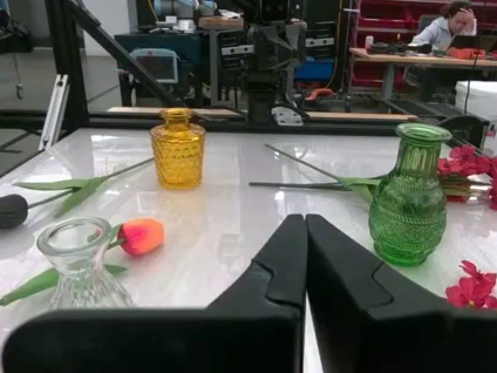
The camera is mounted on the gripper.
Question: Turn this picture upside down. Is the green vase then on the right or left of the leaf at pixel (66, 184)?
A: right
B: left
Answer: B

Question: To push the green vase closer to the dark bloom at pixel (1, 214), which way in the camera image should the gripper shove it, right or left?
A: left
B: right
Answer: A

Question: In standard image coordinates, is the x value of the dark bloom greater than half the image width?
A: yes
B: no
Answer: B

